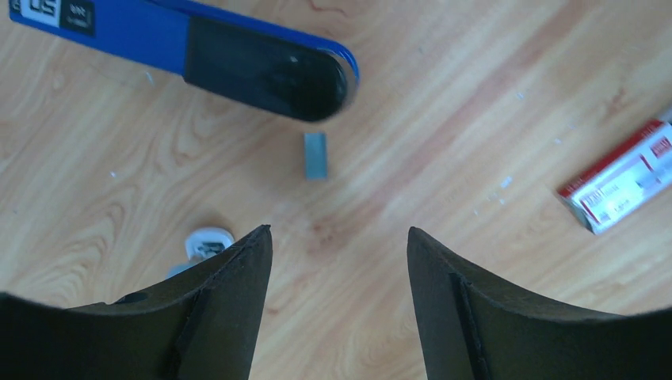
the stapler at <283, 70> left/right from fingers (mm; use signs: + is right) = -21
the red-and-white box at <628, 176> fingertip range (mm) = 190
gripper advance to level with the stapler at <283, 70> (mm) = 34
